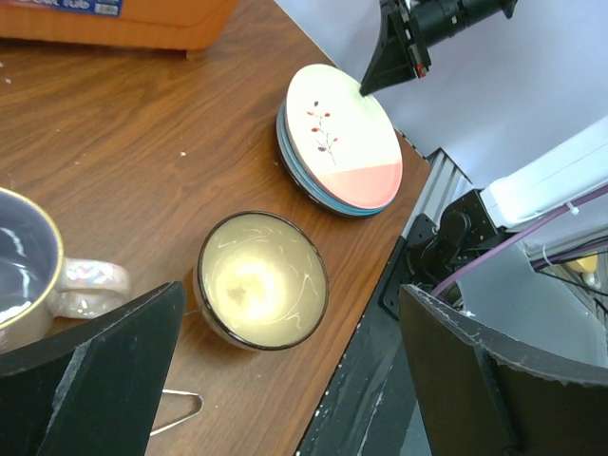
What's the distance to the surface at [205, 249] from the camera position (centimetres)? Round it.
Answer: 31 cm.
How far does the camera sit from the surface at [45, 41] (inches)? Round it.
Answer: 15 in.
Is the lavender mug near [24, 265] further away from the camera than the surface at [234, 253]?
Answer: No.
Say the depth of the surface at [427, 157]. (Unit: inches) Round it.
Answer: 30 in.
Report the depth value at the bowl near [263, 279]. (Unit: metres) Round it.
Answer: 0.39 m.
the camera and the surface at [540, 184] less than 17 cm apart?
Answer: No.
